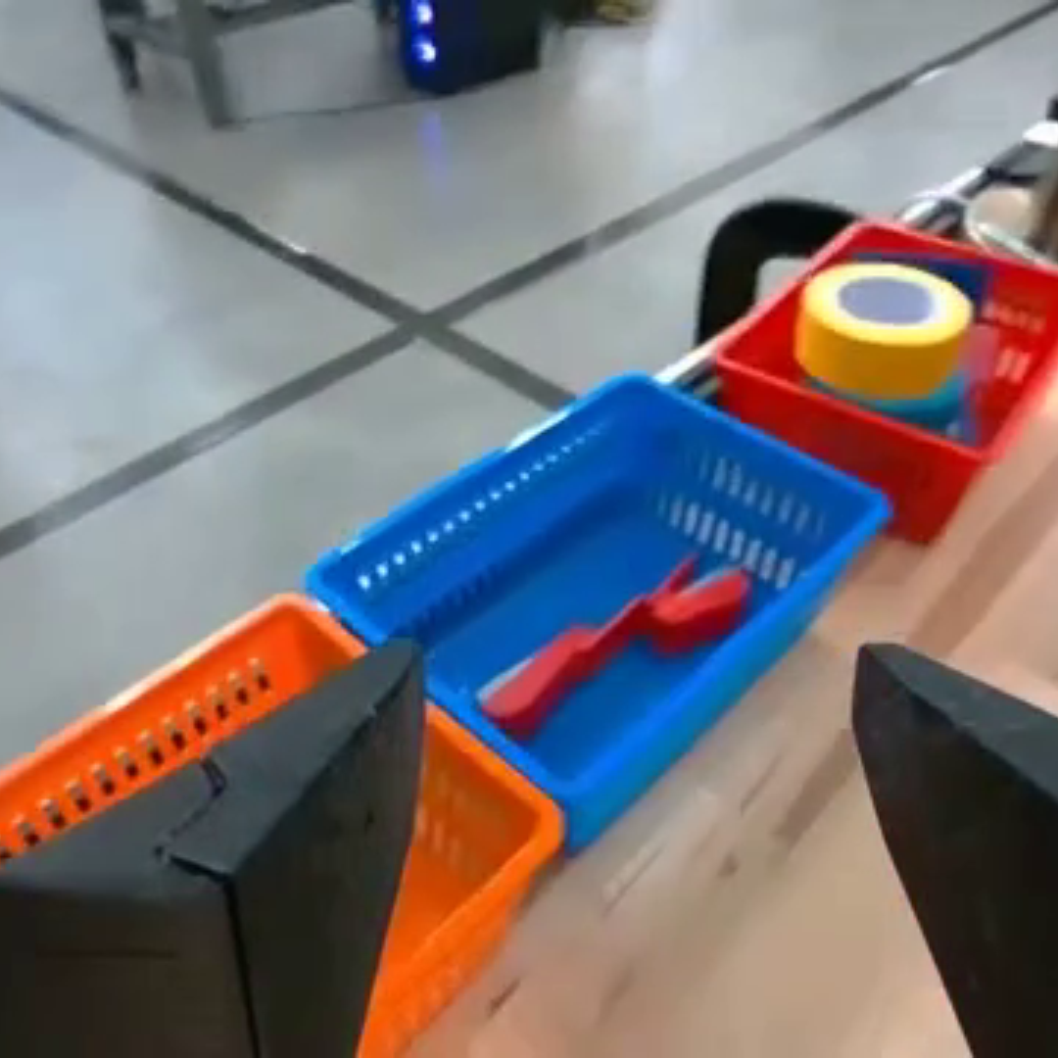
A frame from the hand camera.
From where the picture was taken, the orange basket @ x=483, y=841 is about 9.7 inches away.
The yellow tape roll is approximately 2.3 inches in width.
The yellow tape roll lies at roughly 13.7 inches from the camera.
